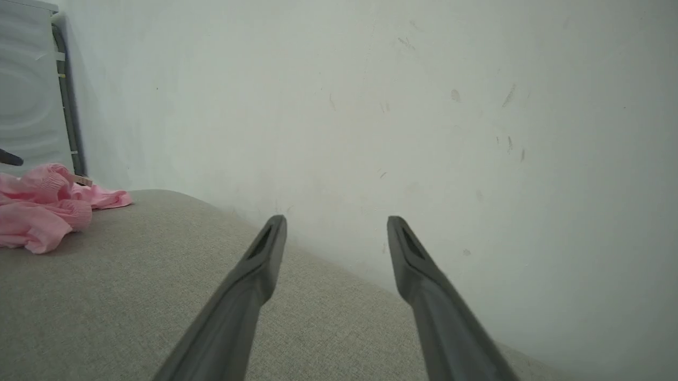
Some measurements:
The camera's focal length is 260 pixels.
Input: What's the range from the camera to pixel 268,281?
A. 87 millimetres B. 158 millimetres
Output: A
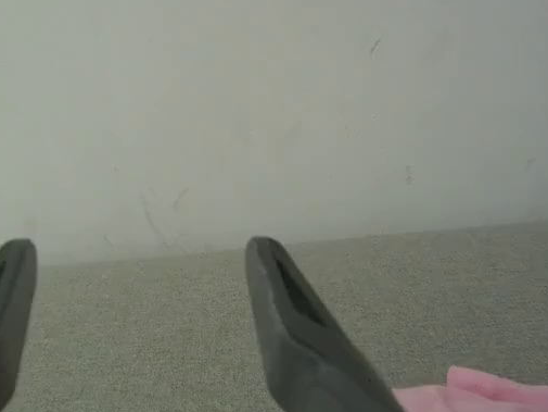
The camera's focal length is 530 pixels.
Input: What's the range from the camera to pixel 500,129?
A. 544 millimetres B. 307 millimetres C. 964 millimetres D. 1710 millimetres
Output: A
